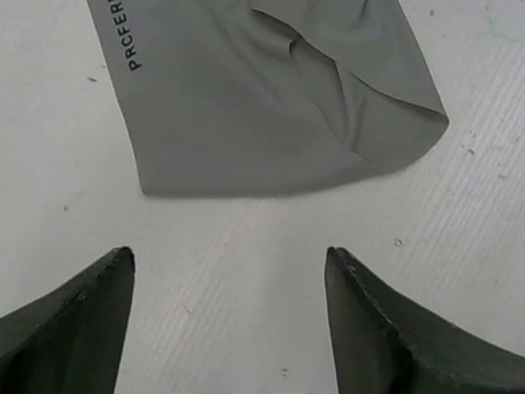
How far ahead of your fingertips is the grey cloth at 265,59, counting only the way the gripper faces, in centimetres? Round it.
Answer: About 17 cm.
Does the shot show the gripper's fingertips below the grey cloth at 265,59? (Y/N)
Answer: Y.
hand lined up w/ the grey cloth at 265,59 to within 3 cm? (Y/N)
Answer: N
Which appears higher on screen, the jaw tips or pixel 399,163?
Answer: Pixel 399,163.
